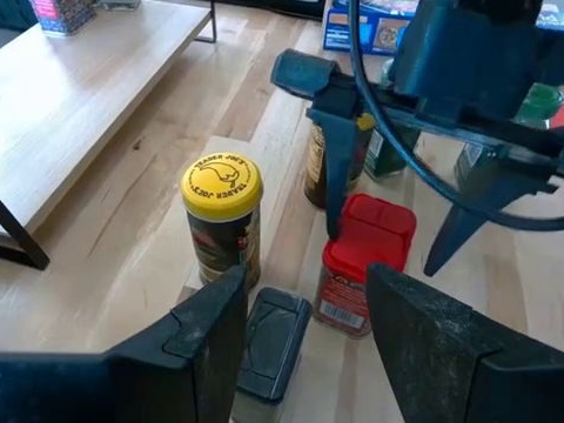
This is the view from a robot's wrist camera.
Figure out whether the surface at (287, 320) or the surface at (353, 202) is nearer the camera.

It's the surface at (287, 320).

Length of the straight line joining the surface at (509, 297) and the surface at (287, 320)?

Roughly 8.3 inches.

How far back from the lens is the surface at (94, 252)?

The camera is 12.5 inches from the surface at (94, 252).

